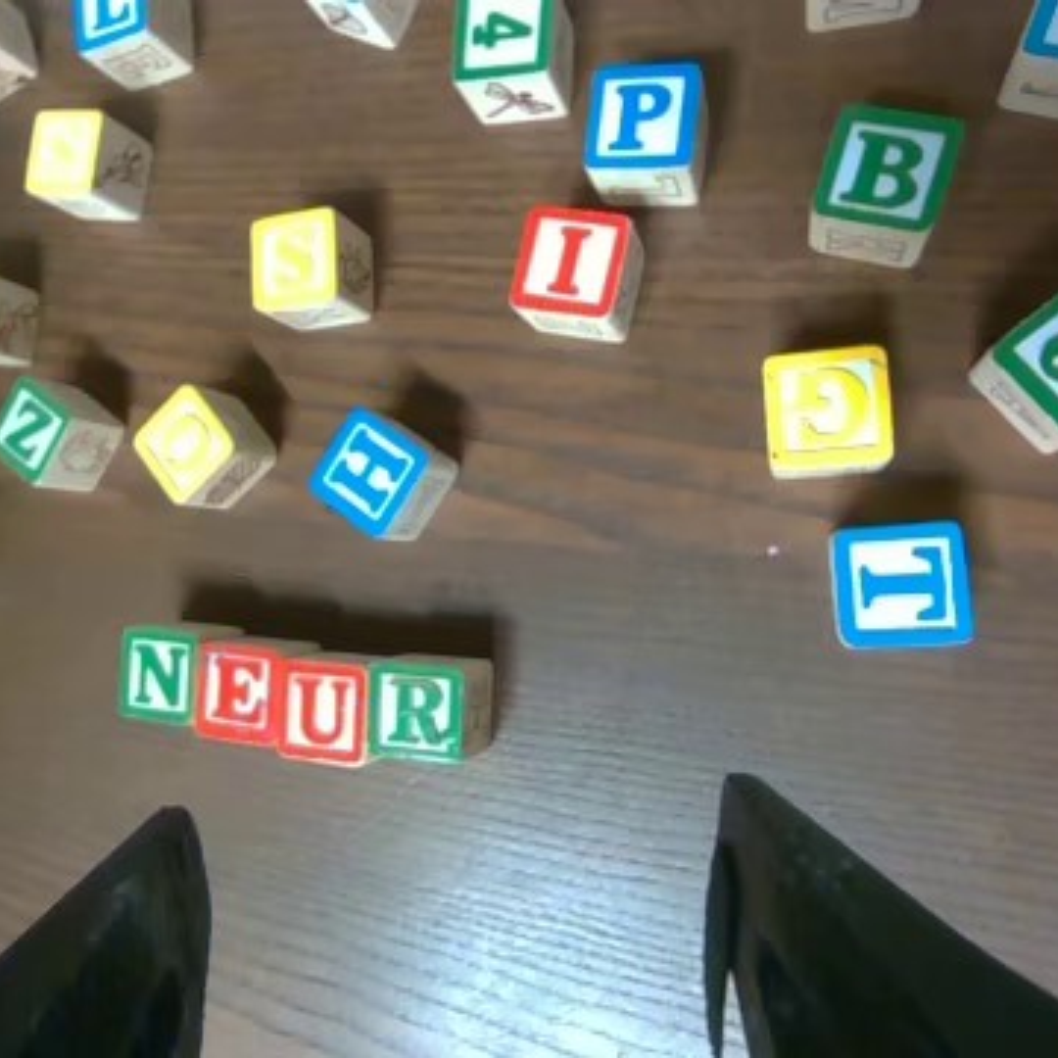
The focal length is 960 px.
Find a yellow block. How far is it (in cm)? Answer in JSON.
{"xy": [830, 386], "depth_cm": 24.6}
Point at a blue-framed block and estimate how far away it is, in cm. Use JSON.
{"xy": [941, 627], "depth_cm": 23.4}
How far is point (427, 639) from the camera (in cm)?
31.4
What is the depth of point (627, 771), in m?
0.289
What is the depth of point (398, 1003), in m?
0.312
